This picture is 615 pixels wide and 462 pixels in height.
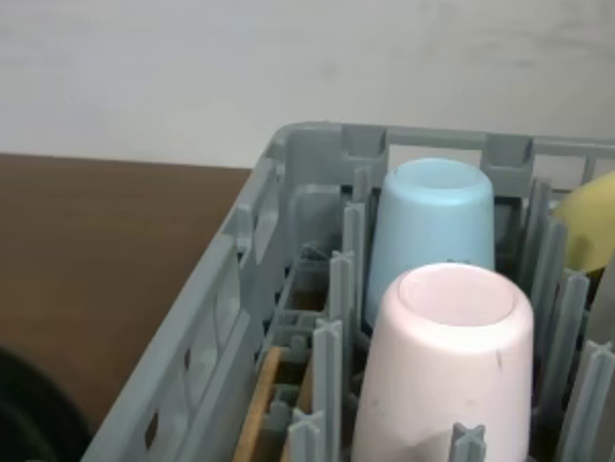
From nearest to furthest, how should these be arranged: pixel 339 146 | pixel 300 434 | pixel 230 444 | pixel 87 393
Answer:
pixel 300 434
pixel 230 444
pixel 87 393
pixel 339 146

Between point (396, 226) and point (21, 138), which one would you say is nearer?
point (396, 226)

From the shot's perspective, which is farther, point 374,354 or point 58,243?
point 58,243

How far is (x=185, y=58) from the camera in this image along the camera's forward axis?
60.3cm

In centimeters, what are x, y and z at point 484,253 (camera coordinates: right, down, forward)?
(9.2, 1.2, 33.7)

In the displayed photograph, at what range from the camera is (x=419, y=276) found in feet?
0.824

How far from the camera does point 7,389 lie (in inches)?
13.70

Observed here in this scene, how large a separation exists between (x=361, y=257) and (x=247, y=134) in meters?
0.296

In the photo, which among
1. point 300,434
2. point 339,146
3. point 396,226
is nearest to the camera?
point 300,434

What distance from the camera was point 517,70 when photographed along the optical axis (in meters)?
0.559

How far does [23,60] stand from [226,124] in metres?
0.189

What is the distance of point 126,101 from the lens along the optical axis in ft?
2.071

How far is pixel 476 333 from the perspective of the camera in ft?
0.735

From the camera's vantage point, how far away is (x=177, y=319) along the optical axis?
252 millimetres

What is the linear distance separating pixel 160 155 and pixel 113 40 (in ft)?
0.358

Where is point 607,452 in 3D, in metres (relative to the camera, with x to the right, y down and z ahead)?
(0.137, 0.101, 0.288)

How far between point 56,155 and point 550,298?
501 mm

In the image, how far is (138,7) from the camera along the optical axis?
1.936 ft

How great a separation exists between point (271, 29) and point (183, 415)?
1.343ft

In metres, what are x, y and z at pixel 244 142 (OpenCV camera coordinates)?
(-0.056, -0.081, 0.631)

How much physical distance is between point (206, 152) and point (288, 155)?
0.748ft

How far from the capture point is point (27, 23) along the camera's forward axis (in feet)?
2.013

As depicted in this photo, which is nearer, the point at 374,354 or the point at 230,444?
the point at 374,354
